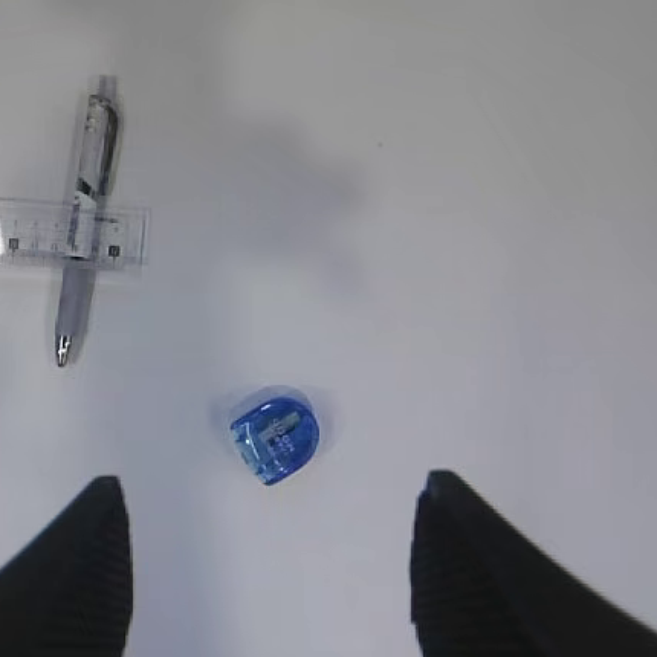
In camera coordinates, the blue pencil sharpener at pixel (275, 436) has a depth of 36.2 cm.
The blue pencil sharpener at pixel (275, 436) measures 3.9 cm across.
